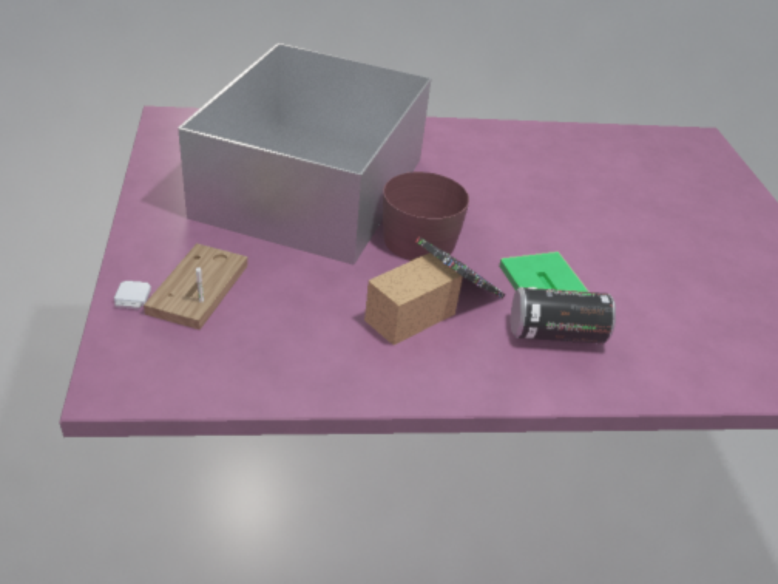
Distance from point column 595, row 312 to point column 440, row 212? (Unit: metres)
0.32
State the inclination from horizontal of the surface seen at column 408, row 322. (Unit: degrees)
90
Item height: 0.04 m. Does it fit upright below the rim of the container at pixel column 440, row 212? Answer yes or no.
Yes.
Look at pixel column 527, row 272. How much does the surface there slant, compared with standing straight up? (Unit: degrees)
90
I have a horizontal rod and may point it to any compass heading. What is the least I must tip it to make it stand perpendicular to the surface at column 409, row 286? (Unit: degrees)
90
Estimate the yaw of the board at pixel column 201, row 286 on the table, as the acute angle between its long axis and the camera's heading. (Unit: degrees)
12
